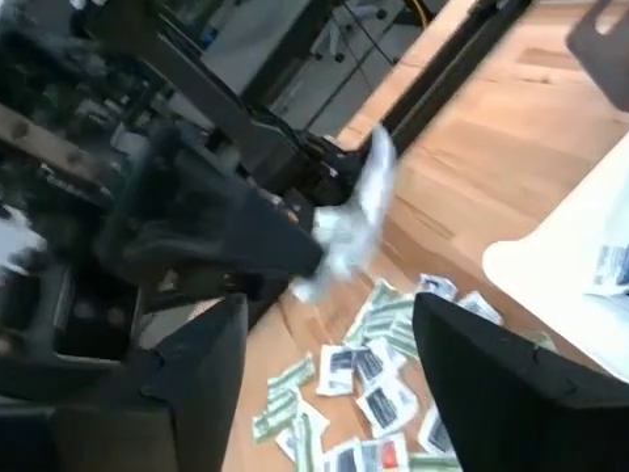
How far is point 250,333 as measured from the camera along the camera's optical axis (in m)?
0.63

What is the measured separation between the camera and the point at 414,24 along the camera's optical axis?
2.60 meters

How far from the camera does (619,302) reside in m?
0.31

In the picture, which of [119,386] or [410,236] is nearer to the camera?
[119,386]

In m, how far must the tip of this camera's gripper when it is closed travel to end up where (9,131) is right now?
0.12

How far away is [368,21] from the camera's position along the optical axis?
3097 mm

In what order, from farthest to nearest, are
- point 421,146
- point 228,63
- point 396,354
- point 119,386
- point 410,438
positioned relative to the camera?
point 228,63, point 421,146, point 396,354, point 410,438, point 119,386

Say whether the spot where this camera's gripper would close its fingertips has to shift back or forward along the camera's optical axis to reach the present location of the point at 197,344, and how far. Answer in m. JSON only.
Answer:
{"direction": "back", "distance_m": 0.035}

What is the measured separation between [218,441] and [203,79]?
46.4 cm

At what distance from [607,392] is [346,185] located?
535mm

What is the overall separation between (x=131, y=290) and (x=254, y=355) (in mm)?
423

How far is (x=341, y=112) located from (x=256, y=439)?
7.960 ft

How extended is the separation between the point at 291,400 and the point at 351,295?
5.59 inches

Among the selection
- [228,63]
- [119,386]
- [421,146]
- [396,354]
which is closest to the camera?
[119,386]

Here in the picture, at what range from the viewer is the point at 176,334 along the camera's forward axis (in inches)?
3.12

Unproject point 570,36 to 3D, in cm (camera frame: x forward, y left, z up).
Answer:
(37.0, -22.0, 17.2)

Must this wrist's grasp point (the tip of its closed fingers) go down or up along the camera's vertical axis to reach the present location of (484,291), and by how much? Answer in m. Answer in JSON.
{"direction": "down", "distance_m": 0.033}

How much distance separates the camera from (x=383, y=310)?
0.47 meters

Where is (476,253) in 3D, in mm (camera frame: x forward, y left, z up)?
(425, -159, -18)

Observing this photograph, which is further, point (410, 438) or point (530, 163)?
point (530, 163)

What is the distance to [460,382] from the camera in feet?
0.27

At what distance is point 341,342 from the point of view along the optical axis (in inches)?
19.23

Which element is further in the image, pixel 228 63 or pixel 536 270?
pixel 228 63

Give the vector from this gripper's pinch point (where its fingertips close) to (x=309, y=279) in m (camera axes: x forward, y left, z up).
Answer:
(0.041, 0.007, 0.003)

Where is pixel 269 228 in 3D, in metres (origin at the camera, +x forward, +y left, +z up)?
(0.156, 0.017, 0.003)

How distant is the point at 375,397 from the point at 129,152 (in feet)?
1.14

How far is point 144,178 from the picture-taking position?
154mm
